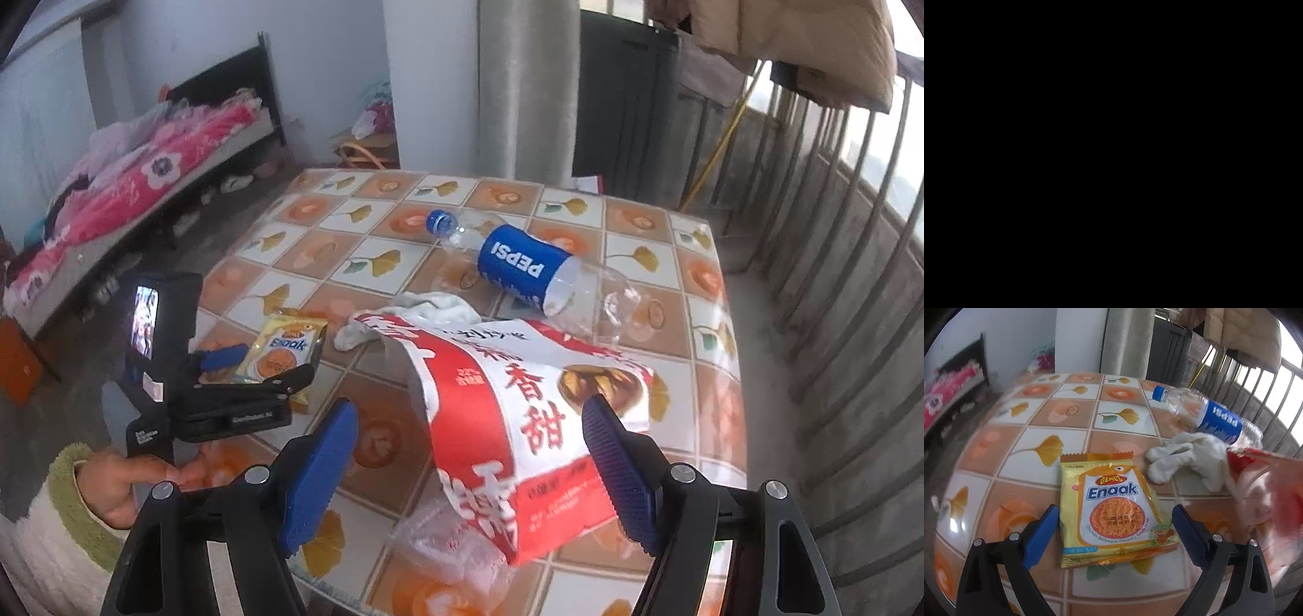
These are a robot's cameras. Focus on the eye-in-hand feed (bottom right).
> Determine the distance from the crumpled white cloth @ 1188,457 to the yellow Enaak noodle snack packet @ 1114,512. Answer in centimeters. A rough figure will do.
11 cm
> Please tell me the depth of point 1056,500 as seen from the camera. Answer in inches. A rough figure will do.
Somewhere near 5 in.
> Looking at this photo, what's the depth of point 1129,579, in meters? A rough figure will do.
It's 0.08 m away.
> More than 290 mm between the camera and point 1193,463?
No
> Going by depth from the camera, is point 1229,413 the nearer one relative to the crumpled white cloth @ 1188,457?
No
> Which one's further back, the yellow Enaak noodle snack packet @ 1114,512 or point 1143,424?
Point 1143,424 is deeper.
